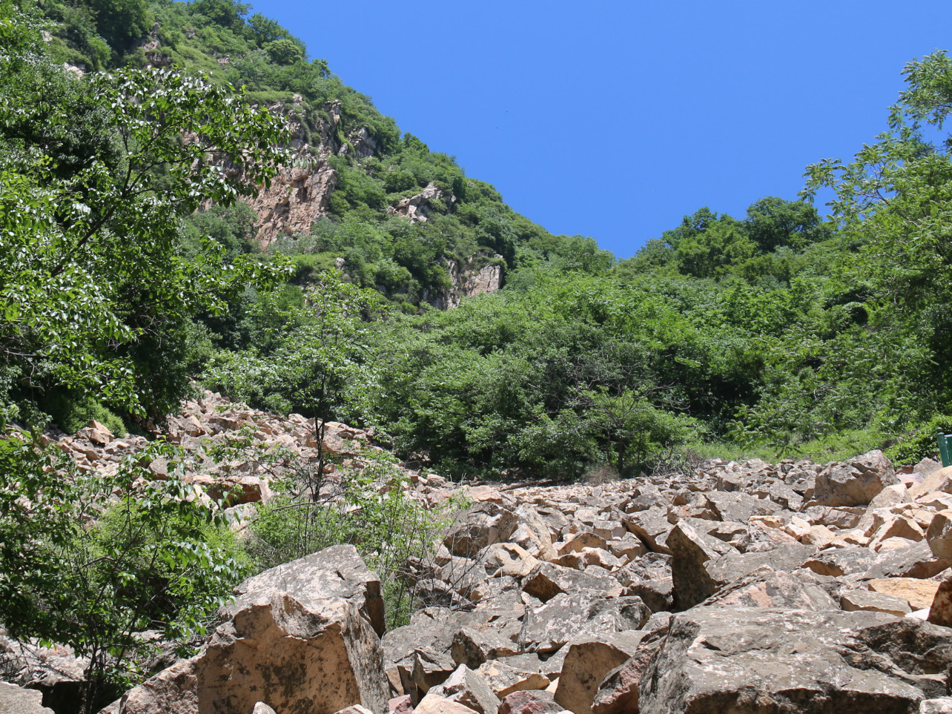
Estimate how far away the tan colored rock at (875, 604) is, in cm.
413.7
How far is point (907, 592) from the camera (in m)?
4.344
